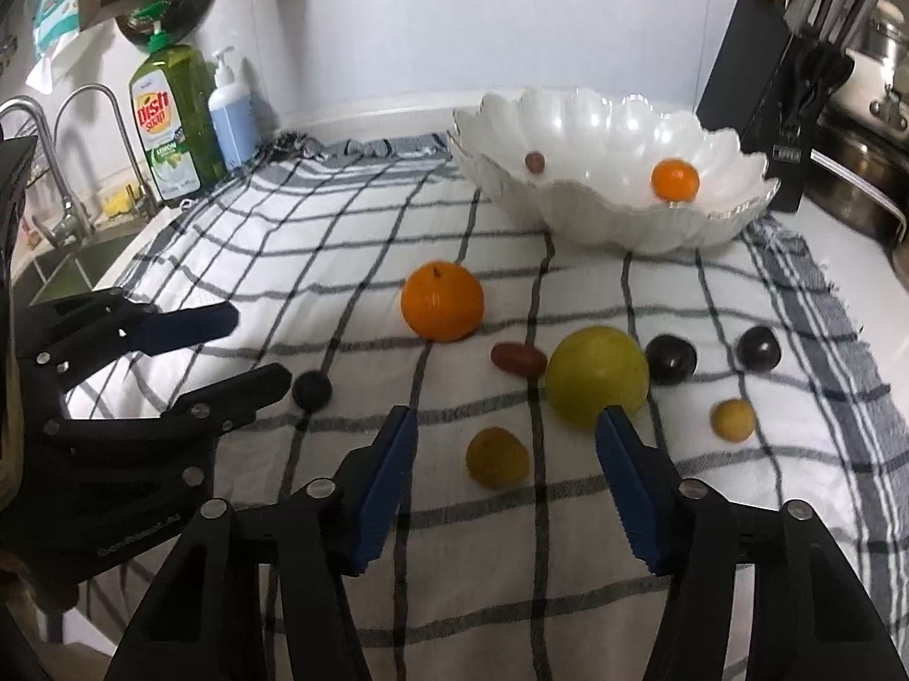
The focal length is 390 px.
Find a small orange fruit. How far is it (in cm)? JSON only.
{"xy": [674, 179], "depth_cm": 30.7}
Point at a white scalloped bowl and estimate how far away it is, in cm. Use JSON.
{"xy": [601, 148], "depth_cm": 39.4}
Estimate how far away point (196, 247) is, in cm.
30.1
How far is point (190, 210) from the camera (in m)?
0.338
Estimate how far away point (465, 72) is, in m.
0.418
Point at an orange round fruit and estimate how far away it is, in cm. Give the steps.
Location: (443, 296)
Edge pixels: (400, 301), (483, 301)
Size in the image = 483 - 400 = 83 px
Actual size: about 4.5 cm
Depth = focal length * actual size / size in the image = 390 * 4.5 / 83 = 21.1 cm
